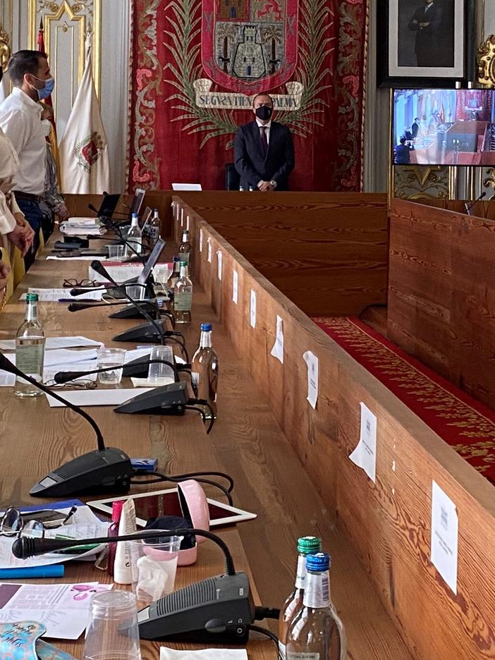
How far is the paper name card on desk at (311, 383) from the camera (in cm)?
221.1
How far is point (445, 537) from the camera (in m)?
1.417
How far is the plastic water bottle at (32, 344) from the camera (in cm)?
300.6
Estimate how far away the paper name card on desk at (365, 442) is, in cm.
177.1
